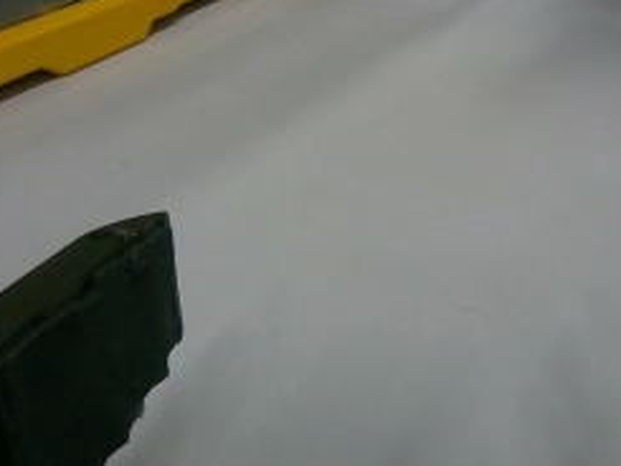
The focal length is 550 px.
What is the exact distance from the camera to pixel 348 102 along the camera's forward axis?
10.15 inches

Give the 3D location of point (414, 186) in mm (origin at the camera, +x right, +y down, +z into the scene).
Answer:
(41, -18, 212)

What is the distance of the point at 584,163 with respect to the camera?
21.4 cm

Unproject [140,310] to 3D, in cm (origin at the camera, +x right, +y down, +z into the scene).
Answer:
(-2.4, 1.1, 8.5)

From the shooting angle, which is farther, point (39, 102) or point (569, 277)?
point (39, 102)

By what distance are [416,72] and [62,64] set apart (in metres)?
0.17

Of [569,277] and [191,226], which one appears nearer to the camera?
[569,277]

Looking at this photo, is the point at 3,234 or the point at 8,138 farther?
the point at 8,138

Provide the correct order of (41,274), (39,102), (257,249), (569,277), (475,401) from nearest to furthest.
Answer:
(41,274), (475,401), (569,277), (257,249), (39,102)

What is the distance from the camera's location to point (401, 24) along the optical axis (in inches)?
12.42

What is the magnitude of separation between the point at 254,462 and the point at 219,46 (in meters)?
0.23

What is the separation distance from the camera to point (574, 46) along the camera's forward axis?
28.6 cm

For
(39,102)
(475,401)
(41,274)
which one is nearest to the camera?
(41,274)

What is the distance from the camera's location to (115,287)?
0.08 metres

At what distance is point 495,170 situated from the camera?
21.5cm

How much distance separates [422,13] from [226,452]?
10.86 inches

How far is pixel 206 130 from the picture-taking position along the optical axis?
0.25m

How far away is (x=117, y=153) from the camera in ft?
0.79

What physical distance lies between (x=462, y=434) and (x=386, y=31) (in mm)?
238

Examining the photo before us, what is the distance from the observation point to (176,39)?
1.036 ft

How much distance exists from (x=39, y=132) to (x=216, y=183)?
9.0 cm

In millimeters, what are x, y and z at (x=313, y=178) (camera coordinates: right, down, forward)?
(2, -22, 220)
